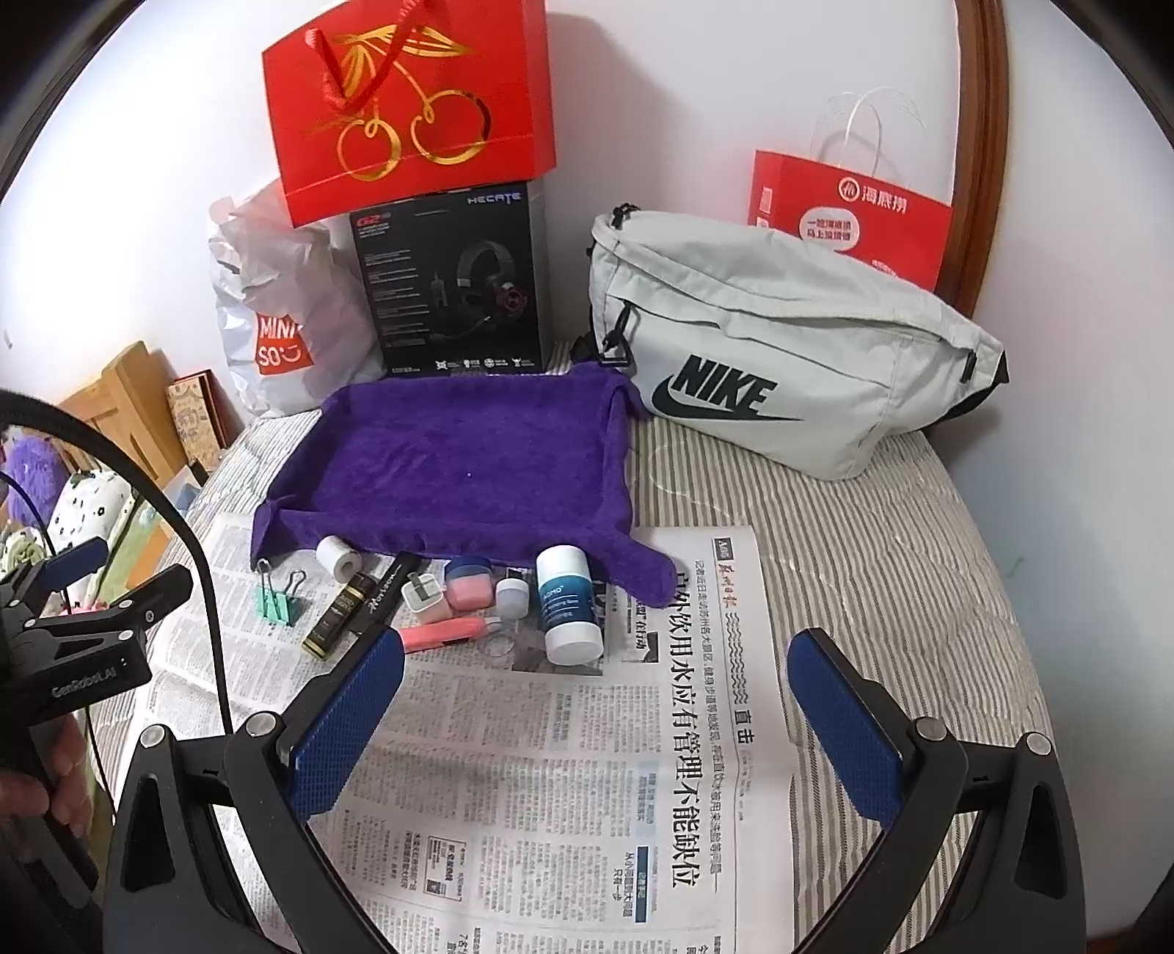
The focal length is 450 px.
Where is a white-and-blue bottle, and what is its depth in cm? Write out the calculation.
Location: (566, 604)
Edges: (556, 545), (577, 667)
Size in the image = sqrt((577 - 556)^2 + (667 - 545)^2) = 124 px
Physical size ≈ 8.2 cm
Depth = focal length * physical size / size in the image = 450 * 8.2 / 124 = 29.8 cm
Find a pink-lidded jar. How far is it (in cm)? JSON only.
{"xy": [469, 584], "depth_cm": 30.3}
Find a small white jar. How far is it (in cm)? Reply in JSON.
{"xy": [511, 597], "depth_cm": 29.7}
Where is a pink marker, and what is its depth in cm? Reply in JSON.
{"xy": [450, 632], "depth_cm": 28.3}
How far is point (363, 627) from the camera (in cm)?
28.4
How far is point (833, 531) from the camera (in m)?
0.349
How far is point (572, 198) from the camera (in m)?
0.452
